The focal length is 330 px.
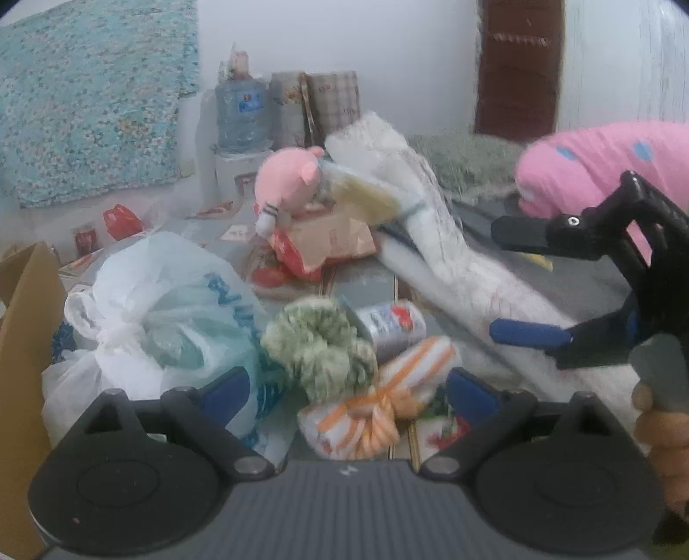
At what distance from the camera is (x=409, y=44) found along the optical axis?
184.0cm

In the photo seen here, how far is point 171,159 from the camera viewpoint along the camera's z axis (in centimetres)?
150.3

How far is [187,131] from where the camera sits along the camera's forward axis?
1.494 meters

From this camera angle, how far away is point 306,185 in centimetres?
36.8

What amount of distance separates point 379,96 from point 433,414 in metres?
2.179

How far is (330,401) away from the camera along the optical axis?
19.2cm

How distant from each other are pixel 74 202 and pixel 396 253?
1787mm

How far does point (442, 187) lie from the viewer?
555 mm

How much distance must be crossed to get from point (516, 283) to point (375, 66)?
2.075 meters

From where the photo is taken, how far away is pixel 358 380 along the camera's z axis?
19.2 cm

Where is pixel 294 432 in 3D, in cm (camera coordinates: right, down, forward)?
(-3.7, 11.1, 21.6)

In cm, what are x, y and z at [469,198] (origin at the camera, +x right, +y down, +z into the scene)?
(22.4, -14.8, 54.5)

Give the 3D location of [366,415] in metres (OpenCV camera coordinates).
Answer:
(0.014, 0.087, 0.196)

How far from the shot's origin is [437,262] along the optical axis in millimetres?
342

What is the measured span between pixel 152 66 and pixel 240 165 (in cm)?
77.9

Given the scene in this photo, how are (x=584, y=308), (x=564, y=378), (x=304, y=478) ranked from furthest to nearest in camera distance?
1. (x=584, y=308)
2. (x=564, y=378)
3. (x=304, y=478)

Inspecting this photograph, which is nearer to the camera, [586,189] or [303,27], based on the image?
[586,189]

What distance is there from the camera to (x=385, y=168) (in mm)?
484

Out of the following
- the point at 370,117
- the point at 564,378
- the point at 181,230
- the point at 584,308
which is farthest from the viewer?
the point at 370,117

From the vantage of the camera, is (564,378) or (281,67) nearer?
(564,378)

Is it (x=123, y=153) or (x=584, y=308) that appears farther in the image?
(x=123, y=153)

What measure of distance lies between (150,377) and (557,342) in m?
0.255

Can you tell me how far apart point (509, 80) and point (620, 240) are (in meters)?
2.815
